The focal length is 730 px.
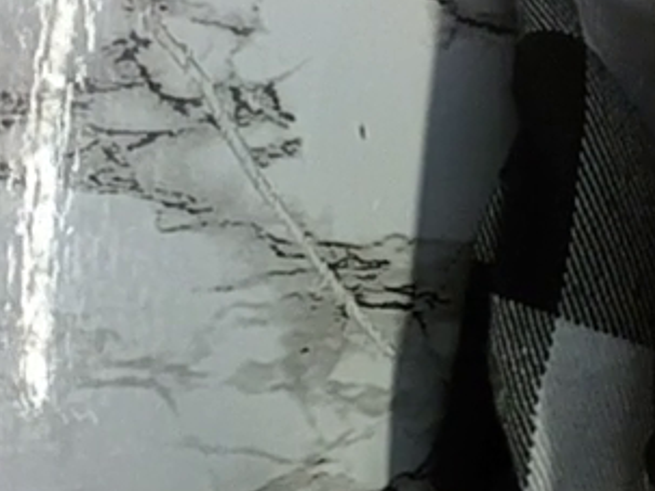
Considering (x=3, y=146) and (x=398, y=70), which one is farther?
(x=398, y=70)

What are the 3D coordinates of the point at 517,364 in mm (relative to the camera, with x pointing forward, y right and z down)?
(91, 24, 15)

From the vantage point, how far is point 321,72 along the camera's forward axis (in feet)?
0.338

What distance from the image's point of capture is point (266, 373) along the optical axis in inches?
3.99

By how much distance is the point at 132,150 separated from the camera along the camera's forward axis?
90 mm

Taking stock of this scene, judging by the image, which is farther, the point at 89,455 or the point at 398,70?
the point at 398,70

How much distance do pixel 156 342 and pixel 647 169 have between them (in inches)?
2.65

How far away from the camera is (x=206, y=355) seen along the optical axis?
0.097m

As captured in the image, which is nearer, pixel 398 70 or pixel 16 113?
pixel 16 113

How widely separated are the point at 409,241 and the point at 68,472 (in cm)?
6.1

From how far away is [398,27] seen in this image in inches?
4.29

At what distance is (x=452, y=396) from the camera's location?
0.117 meters

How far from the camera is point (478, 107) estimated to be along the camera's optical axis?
4.63 inches

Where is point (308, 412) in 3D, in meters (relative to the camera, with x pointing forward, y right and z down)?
(0.105, -0.003, 0.024)

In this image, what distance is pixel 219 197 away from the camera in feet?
0.317

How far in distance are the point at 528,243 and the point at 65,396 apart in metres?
0.062

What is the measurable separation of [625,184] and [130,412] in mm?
70

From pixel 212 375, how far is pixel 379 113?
45mm

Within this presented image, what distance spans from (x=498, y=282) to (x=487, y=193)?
0.030 meters

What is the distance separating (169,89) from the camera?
0.092 metres

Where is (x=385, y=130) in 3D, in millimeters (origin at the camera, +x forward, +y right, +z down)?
(109, 9, -17)
